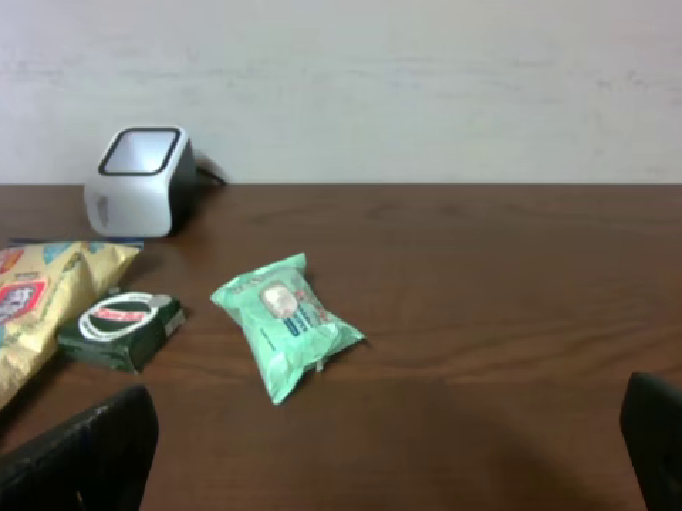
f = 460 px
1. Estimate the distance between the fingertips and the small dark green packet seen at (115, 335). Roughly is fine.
11 inches
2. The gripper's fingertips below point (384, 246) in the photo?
yes
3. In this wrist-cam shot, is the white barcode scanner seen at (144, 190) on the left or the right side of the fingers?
left
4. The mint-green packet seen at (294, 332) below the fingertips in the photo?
no
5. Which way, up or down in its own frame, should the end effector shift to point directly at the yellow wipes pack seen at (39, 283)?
down
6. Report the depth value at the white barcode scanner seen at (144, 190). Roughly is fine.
18 inches
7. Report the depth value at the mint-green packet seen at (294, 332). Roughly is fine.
12 inches
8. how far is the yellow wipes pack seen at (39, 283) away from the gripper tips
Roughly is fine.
15 inches
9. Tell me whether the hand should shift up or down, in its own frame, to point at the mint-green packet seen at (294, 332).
down
